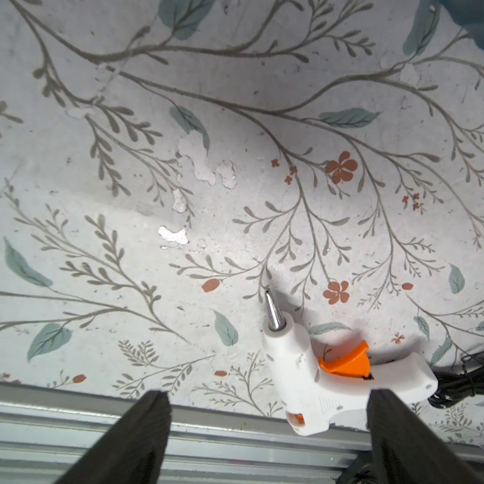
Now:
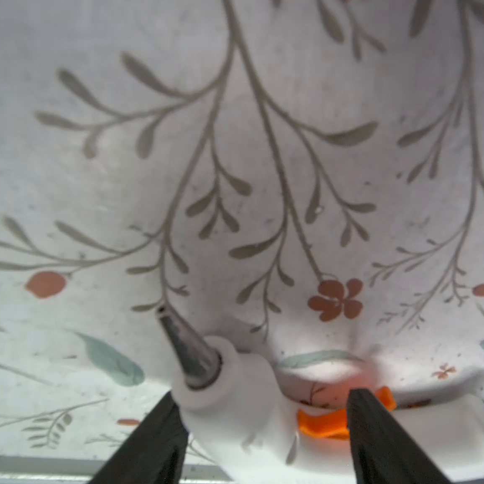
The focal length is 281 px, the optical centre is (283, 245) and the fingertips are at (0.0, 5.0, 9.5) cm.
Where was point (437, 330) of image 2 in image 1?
[388, 310]
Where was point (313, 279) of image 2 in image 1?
[326, 281]
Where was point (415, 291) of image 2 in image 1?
[373, 287]
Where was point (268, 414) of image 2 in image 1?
[306, 348]
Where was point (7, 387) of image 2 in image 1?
[168, 345]
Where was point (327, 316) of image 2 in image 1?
[332, 301]
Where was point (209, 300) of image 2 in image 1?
[278, 293]
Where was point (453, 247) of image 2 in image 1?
[388, 264]
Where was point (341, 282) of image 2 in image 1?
[338, 282]
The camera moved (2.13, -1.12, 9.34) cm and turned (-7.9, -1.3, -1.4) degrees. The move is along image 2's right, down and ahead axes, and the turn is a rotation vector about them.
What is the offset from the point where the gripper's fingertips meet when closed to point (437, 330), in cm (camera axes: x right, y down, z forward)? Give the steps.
Match in image 1: (388, 310)
Lens distortion: small
Corrected for the turn = (388, 310) rotated by (7.9, 1.3, 1.4) degrees = (392, 273)
Parallax in y = 273 - 330 = -57 px
Pixels from centre = 273 - 245 = 28 px
Depth = (focal length · move down - pixels from centre · move ahead) / parallax = (281 · (-1.12) - 28 · 9.34) / (-57) = (-314.72 - 261.52) / (-57) = -576.24 / (-57) = 10.1 cm
Right of the camera ≈ 5.6 cm
Down from the camera ≈ 2.9 cm
From the fingertips = (right, down, depth) - fingertips = (5.6, 2.9, 10.1) - (0.0, 5.0, 9.5) = (5.6, -2.1, 0.6) cm
Between the fingers? no
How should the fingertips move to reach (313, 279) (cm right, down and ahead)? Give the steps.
Match in image 1: (326, 281)
Lens distortion: small
Corrected for the turn = (326, 281) rotated by (7.9, 1.3, 1.4) degrees = (332, 243)
Parallax in y = 243 - 279 = -36 px
Pixels from centre = 243 - 245 = -2 px
Depth = (focal length · move down - pixels from centre · move ahead) / parallax = (281 · (-1.12) - (-2) · 9.34) / (-36) = (-314.72 - (-18.68)) / (-36) = -296.04 / (-36) = 8.2 cm
Right of the camera = (x - centre x) · depth / focal length = (313 - 283) · 8.2 / 281 = 0.9 cm
Down from the camera = (y - centre y) · depth / focal length = (279 - 245) · 8.2 / 281 = 1.0 cm
From the fingertips = (right, down, depth) - fingertips = (0.9, 1.0, 8.2) - (0.0, 5.0, 9.5) = (0.9, -4.0, -1.3) cm
Between the fingers? no
